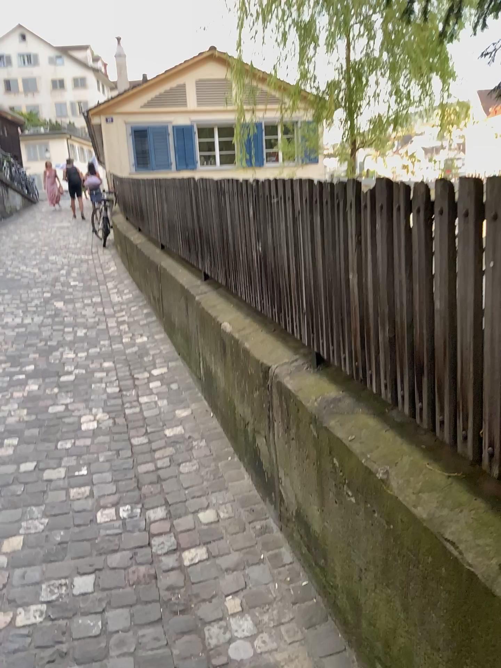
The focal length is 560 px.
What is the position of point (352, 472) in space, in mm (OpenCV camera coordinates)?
(273, 380, 1511)

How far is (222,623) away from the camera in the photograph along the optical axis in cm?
185

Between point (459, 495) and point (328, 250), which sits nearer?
point (459, 495)

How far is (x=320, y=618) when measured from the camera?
5.98 ft

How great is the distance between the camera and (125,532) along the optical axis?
7.59ft

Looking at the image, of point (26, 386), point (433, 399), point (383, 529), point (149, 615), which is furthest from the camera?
point (26, 386)

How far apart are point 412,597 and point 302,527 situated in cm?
75

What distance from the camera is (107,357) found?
4.35 m

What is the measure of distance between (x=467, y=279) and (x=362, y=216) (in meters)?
0.46

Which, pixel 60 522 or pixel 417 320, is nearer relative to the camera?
pixel 417 320

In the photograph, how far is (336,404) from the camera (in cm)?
172

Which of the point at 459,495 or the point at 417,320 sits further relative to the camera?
the point at 417,320

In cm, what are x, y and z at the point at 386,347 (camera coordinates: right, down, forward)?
(35, 4, 146)

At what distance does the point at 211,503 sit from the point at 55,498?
718mm

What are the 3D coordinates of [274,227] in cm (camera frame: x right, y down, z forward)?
(9, -41, 217)

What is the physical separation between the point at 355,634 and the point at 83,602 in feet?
3.10

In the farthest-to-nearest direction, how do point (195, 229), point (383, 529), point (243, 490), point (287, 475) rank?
point (195, 229), point (243, 490), point (287, 475), point (383, 529)

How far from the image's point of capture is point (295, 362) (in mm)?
2100

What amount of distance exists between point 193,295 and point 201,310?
308 mm

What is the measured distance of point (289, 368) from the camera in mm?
2061

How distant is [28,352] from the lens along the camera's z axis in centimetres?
452

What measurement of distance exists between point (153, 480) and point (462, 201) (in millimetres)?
2078

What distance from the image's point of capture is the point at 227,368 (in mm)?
2756
